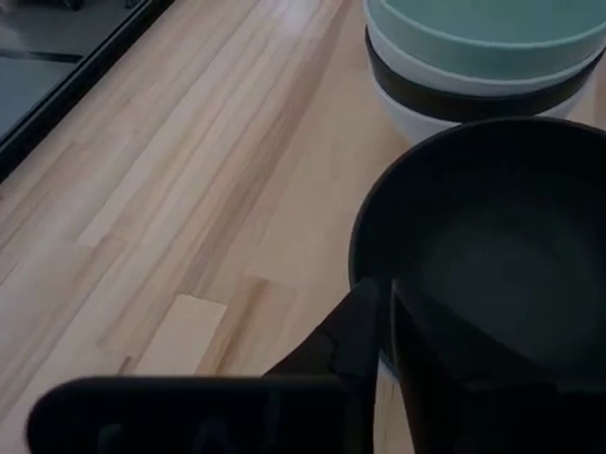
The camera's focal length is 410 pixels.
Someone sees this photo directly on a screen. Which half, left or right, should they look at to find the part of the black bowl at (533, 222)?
right

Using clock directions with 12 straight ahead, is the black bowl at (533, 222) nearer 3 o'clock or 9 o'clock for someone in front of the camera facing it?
9 o'clock

